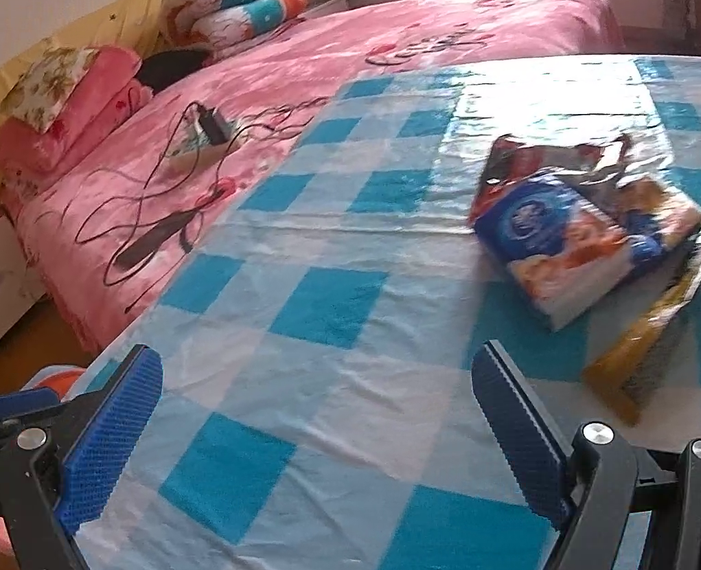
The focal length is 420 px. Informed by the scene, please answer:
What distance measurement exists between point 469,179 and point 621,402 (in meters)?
0.19

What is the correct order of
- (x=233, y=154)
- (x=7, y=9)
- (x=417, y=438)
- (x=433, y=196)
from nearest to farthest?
(x=417, y=438) < (x=433, y=196) < (x=233, y=154) < (x=7, y=9)

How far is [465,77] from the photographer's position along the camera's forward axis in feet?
1.40

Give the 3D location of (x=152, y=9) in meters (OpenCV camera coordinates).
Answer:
(-1.075, -1.477, 1.761)

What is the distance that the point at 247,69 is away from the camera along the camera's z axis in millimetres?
1314

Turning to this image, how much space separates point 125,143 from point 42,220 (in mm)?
408

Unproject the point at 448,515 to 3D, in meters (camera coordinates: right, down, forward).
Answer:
(0.038, 0.088, 0.141)

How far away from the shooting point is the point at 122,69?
1377mm

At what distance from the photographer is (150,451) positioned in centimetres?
20.0

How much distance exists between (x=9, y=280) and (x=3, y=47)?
45.12 inches

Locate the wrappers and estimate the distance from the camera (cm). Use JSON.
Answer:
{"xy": [583, 218], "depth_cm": 17.8}

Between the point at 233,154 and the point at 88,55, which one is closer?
the point at 233,154

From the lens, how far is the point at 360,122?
420 millimetres

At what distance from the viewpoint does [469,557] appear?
4.98 inches

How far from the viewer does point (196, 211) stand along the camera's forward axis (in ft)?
2.07

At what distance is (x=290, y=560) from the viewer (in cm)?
14.4

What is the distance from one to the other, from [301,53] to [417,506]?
1.39 metres

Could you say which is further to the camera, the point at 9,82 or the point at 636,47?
the point at 636,47
